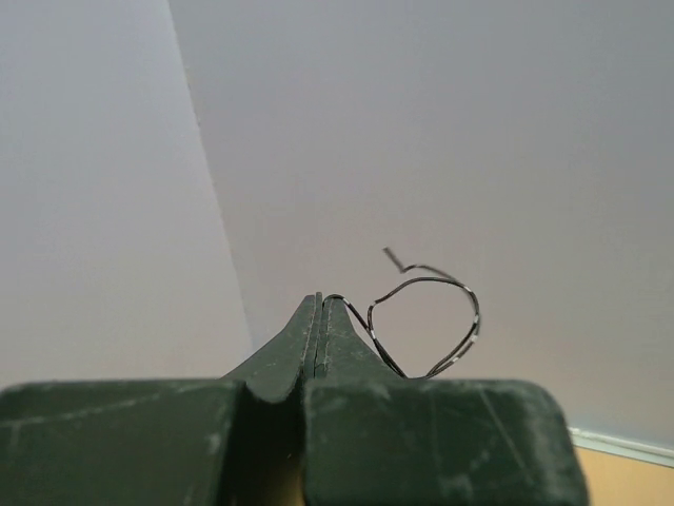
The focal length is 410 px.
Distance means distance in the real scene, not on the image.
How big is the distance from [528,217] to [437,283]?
16.2 cm

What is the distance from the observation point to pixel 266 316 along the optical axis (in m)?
0.779

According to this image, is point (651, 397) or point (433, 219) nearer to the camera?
point (433, 219)

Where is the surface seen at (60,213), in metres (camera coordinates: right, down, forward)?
(-0.268, -0.044, 0.390)

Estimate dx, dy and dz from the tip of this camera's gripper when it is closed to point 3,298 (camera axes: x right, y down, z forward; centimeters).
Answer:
(-28.3, 1.8, 20.0)

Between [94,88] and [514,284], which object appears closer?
[94,88]

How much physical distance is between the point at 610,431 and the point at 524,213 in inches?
18.12

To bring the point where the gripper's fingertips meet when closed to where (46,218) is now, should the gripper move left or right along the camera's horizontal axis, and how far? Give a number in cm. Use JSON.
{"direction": "left", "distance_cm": 26.6}

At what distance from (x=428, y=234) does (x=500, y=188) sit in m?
0.116

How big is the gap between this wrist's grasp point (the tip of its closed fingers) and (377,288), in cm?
51.8

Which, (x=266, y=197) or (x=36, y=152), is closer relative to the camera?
(x=36, y=152)

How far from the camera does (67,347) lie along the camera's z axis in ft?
1.358

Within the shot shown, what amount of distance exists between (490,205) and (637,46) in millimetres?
213

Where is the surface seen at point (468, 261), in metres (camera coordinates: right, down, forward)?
(0.183, 0.004, 0.588)

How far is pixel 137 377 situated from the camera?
1.690ft

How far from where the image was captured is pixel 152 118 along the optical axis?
0.495 m

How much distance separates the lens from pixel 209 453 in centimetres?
3.2

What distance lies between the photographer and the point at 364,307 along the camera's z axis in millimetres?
694

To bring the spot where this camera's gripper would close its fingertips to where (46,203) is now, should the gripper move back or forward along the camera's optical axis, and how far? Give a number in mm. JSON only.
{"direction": "forward", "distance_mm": 227}

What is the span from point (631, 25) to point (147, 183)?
1.764 feet

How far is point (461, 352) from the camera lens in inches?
26.93

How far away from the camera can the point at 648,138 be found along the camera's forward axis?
43.7 cm

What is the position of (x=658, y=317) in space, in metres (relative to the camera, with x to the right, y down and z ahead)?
(0.434, 0.080, 0.555)

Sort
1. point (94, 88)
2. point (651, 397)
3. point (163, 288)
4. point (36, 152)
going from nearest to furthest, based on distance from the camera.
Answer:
1. point (36, 152)
2. point (94, 88)
3. point (163, 288)
4. point (651, 397)

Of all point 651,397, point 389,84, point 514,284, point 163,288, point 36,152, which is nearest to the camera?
point 36,152

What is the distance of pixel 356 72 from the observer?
484mm

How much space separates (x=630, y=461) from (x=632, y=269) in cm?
36.6
